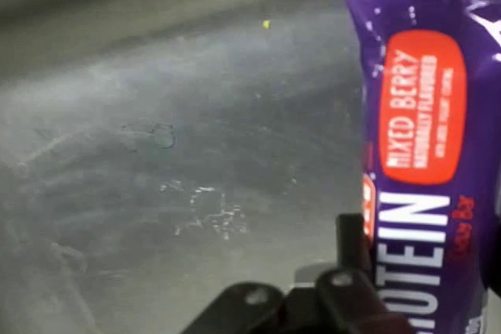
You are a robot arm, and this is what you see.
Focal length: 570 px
The real width of the red label @ 424,93 is roughly 0.02 m.
The real-world length of the red label @ 424,93 comes to approximately 0.04 m.
